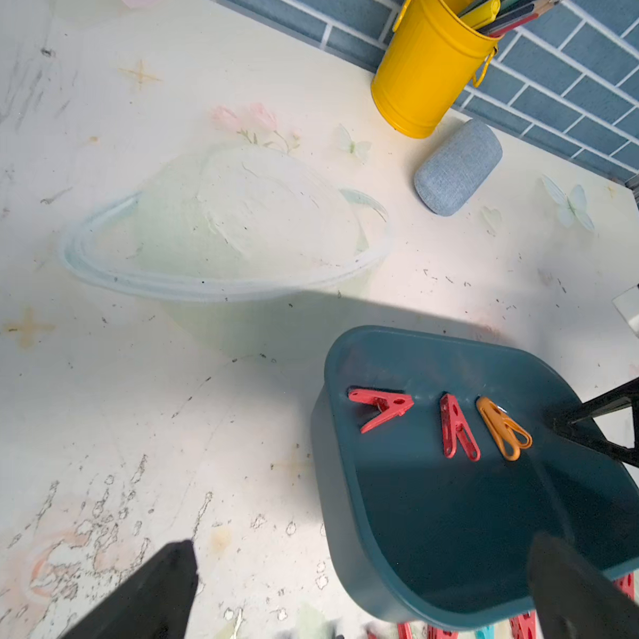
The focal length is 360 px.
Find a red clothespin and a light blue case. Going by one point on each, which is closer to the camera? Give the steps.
Red clothespin: pixel (452, 420), depth ≈ 29.6 cm
Light blue case: pixel (456, 169), depth ≈ 39.1 cm
Compare the depths: 29.6 < 39.1
Answer: red clothespin
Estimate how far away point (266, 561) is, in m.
0.241
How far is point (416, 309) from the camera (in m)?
0.359
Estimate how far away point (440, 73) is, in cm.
36.3
